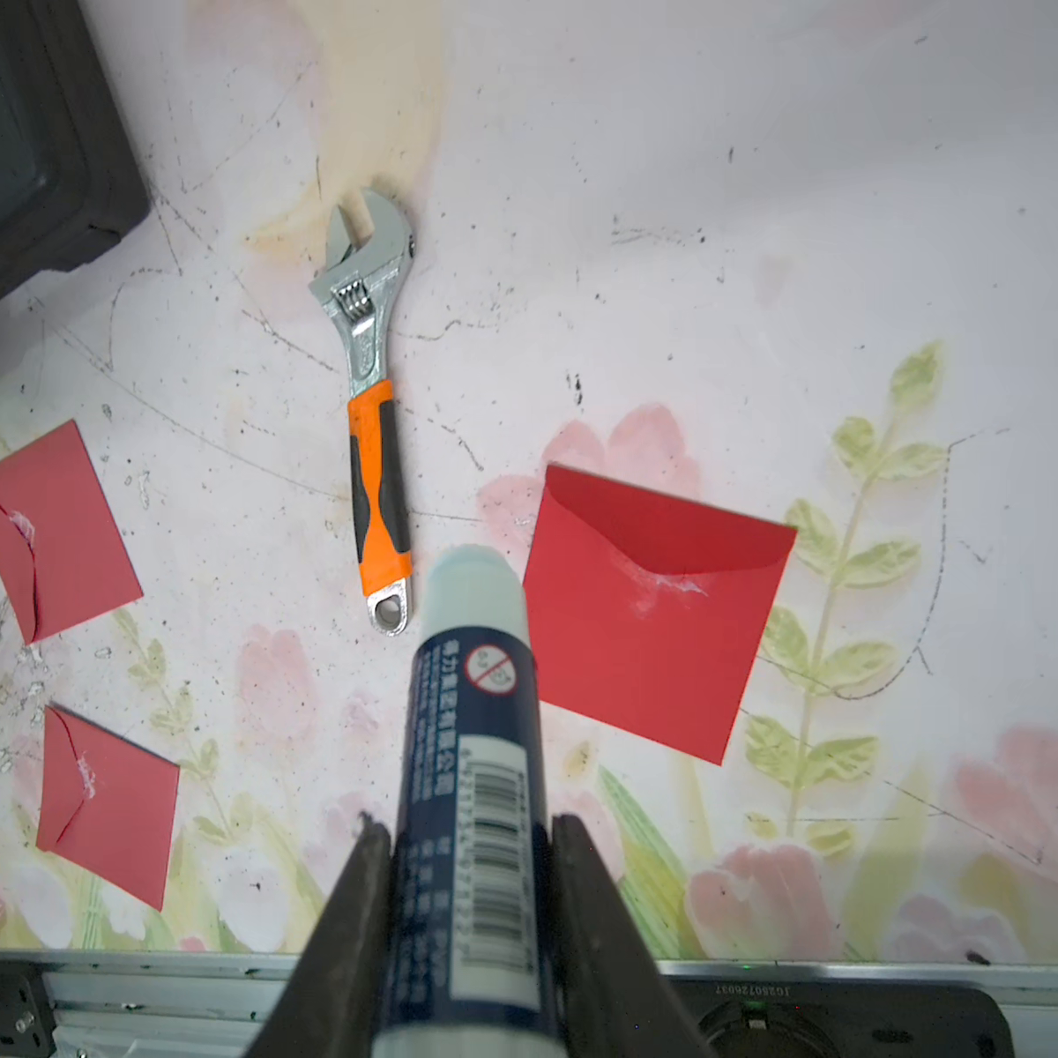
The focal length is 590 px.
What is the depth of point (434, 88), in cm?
26.9
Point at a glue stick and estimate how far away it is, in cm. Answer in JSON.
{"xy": [466, 982], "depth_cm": 6.5}
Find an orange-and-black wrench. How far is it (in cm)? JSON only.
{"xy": [355, 288], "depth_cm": 28.3}
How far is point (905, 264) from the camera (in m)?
0.228
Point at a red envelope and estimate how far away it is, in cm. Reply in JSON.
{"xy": [655, 575], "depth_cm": 27.4}
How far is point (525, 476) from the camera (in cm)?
28.5
